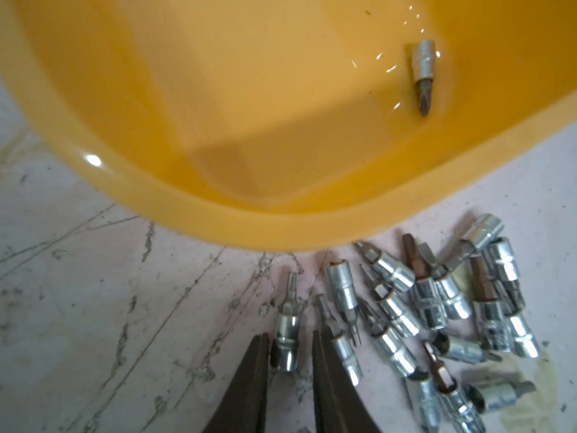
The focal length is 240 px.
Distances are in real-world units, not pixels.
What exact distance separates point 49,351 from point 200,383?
54mm

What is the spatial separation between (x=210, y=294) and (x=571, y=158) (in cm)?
20.8

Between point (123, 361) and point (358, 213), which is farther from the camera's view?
point (123, 361)

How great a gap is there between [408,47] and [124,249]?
160 mm

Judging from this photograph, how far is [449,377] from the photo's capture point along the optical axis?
10.4 cm

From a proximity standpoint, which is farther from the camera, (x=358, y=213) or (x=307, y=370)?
(x=307, y=370)

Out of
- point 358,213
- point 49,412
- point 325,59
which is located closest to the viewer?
point 358,213

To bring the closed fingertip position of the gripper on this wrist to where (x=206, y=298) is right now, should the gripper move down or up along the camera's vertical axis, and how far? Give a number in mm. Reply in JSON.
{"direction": "up", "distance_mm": 18}

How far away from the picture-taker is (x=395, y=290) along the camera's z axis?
0.345 ft

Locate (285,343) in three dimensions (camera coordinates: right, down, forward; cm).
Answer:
(-0.1, 4.6, 9.6)

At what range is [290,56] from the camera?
113 millimetres

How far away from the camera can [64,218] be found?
3.67 inches

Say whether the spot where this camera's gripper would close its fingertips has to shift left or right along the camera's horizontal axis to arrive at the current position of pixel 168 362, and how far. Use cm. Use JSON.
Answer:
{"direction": "left", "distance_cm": 4.7}

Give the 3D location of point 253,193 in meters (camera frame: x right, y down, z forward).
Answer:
(-0.015, -0.009, 0.102)

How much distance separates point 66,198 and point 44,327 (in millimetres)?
44

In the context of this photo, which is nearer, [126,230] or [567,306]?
[126,230]

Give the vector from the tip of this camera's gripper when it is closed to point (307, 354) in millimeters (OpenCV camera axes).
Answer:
(7, 6, 6)

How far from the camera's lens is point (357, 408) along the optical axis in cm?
6.2

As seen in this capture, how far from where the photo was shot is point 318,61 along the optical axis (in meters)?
0.115

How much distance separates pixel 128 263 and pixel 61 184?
3.8 centimetres

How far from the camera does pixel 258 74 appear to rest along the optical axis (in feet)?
0.359

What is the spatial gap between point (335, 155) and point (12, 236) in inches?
5.08

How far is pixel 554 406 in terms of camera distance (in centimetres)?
11.9

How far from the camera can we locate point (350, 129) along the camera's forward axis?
0.373ft

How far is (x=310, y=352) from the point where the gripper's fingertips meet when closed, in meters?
0.012

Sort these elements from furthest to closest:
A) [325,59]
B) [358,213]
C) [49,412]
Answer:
[325,59] > [49,412] > [358,213]

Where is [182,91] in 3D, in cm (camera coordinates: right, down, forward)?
(-4.5, -4.9, 10.2)
